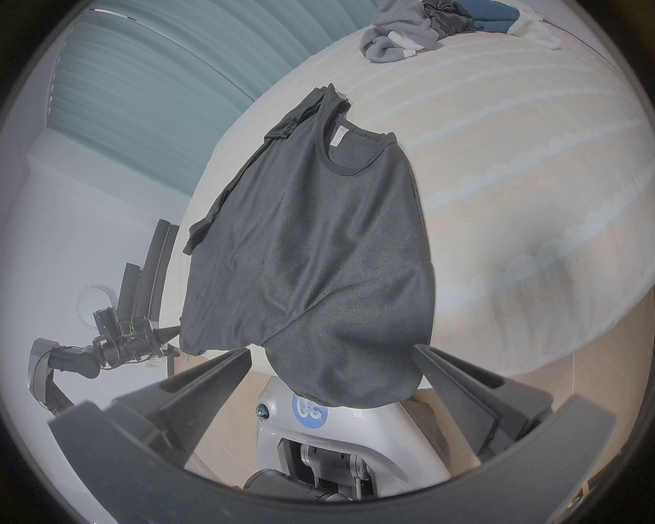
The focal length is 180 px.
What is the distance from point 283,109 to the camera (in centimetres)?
40.1

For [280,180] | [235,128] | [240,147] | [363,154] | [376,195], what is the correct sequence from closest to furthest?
[376,195], [363,154], [280,180], [240,147], [235,128]

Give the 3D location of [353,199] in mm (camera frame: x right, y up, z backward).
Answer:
(26, 61, -164)

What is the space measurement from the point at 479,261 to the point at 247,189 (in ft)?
1.22

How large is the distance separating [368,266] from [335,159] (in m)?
0.15

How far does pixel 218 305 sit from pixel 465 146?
0.38 metres

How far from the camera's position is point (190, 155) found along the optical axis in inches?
56.41

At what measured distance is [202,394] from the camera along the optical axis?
0.155ft

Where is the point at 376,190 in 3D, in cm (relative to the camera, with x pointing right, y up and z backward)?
(4.5, 6.5, -15.0)

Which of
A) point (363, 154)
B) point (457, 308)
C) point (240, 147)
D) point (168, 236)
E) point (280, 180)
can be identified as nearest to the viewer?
point (457, 308)

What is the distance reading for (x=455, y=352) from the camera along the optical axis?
0.09 meters

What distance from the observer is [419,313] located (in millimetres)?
109

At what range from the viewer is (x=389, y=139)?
0.15 metres

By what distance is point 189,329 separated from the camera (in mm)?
309

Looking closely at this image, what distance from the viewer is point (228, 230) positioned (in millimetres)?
317

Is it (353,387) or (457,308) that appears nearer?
(457,308)

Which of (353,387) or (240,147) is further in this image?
(240,147)

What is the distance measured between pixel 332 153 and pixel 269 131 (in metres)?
0.22

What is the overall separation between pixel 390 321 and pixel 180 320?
0.50m

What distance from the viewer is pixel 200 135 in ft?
4.12

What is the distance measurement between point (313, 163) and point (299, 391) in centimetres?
26.6

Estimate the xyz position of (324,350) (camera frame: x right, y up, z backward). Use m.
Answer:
(-0.002, -0.074, -0.138)
